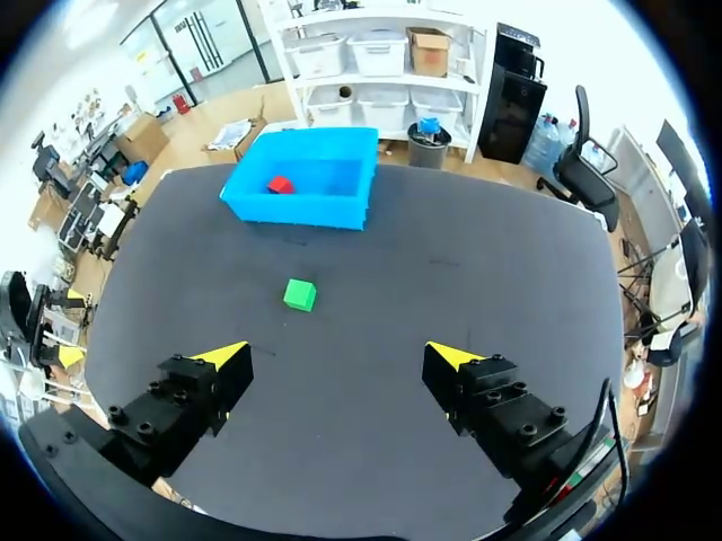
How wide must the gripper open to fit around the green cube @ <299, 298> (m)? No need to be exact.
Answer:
0.04 m
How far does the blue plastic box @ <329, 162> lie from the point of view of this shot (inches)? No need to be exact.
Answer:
16 in
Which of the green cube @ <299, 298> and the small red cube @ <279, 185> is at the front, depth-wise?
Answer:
the green cube
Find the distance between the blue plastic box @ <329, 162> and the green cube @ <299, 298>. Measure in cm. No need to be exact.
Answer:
27 cm
